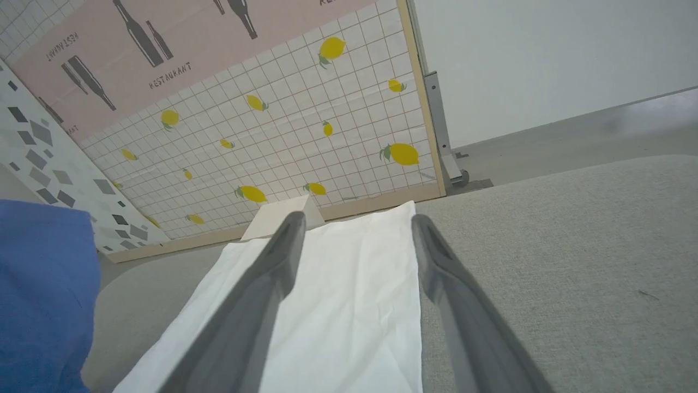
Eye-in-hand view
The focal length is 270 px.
the spot at x=614, y=334 depth from viewpoint:
181 mm
the spot at x=232, y=67 z distance from camera:
738 mm
closer to viewer the spot at x=473, y=228 vs the spot at x=334, y=149:
the spot at x=473, y=228
Euclidean the spot at x=473, y=228–the spot at x=307, y=129:
623 mm
